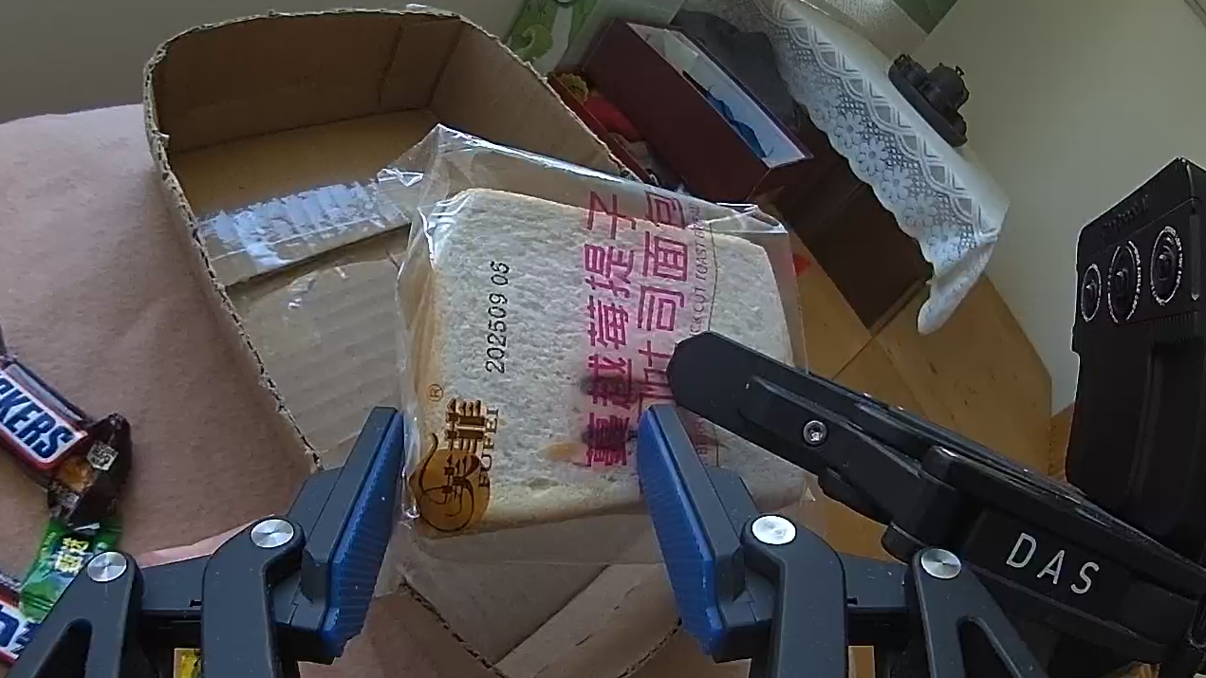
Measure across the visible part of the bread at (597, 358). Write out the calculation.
True size ≈ 6.4 cm
Edges: (589, 210), (607, 512)
Size in the image = √((607 − 589)² + (512 − 210)²) = 303 px
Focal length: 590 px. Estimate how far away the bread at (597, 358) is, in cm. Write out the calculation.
Depth = focal length × true size / size in the image = 590 × 6.4 / 303 = 12.5 cm
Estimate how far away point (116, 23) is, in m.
0.483
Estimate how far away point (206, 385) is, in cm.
17.8
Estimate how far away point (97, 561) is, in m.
0.061
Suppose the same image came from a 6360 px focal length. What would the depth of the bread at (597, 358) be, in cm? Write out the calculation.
Depth = focal length × true size / size in the image = 6360 × 6.4 / 303 = 134.3 cm
